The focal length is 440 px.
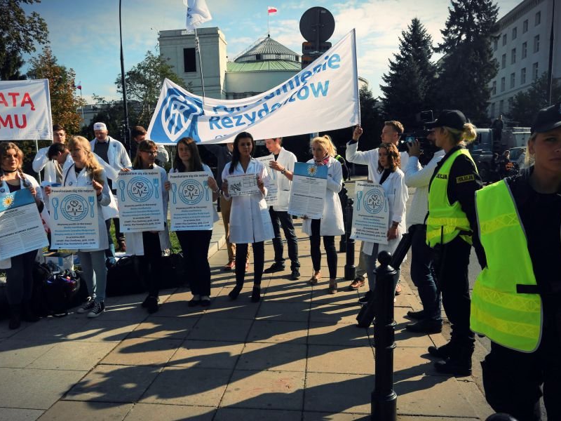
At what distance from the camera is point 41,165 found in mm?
7261

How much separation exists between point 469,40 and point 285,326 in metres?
53.5

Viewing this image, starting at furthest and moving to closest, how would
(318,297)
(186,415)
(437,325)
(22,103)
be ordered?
(22,103)
(318,297)
(437,325)
(186,415)

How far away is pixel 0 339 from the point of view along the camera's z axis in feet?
15.0

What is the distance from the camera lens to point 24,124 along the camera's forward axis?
7078 millimetres

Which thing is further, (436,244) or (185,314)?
(185,314)

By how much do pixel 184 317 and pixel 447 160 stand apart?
10.8 ft

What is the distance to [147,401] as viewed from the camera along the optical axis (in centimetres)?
333

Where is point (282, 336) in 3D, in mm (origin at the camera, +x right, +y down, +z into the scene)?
(26, 1285, 4489)

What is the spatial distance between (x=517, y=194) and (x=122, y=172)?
4376mm

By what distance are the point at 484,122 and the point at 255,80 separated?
3930cm

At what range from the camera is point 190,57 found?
6820 centimetres

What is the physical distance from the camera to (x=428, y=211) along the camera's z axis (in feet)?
13.8

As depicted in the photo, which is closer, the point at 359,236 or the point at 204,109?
the point at 359,236

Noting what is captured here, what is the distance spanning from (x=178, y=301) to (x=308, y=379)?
2538mm

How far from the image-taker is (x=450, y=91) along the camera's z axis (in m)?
48.4

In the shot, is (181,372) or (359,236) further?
(359,236)

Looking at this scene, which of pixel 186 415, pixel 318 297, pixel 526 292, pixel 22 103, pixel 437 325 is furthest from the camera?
pixel 22 103

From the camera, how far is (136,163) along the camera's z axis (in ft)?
17.5

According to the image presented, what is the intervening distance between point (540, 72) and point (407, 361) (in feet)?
212

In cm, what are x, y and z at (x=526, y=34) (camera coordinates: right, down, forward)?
(3406, -2437, 5997)

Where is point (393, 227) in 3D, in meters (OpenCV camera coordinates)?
(1.30, 0.20, 5.02)

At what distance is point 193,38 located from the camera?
6574 centimetres
